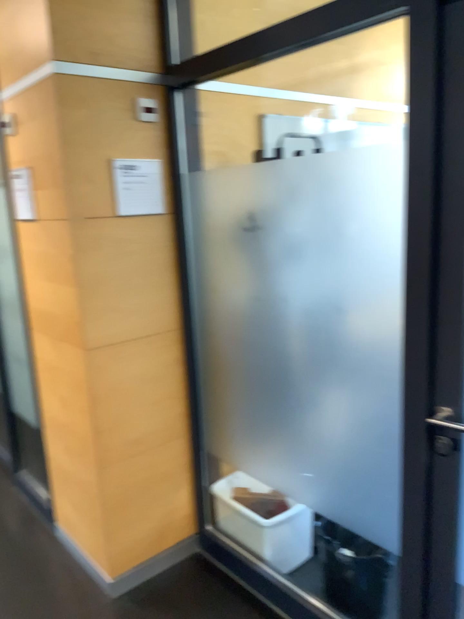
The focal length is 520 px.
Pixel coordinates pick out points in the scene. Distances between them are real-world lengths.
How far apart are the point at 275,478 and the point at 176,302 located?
0.83 meters

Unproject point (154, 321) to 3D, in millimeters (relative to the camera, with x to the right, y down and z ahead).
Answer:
(-318, 79, 2164)

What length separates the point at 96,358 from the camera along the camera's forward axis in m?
2.04

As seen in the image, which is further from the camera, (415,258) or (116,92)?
(116,92)

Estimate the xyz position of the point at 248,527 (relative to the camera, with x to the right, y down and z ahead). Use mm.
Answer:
(80, 996, 2301)

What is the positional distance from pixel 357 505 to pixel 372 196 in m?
1.00

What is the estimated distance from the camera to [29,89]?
207cm

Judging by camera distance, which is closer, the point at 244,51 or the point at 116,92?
the point at 244,51

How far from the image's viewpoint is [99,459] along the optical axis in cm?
211

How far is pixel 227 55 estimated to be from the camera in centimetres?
178

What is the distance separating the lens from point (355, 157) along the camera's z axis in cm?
150

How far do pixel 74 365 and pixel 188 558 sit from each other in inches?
42.1

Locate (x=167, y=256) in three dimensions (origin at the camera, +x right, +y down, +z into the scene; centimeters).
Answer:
(-27, -19, 217)

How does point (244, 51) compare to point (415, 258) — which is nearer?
point (415, 258)

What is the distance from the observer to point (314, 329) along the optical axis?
1.74 metres

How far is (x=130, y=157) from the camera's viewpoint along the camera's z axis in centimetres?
201

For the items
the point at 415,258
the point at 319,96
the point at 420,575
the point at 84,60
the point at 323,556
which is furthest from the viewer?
the point at 319,96

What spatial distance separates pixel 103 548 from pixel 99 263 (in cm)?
123

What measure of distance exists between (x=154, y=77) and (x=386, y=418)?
1.51 metres

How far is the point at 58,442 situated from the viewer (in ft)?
8.13

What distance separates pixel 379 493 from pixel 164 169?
144 cm

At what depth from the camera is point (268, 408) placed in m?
2.01

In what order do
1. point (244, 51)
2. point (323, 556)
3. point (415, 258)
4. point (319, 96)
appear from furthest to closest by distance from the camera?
point (319, 96) > point (323, 556) > point (244, 51) > point (415, 258)
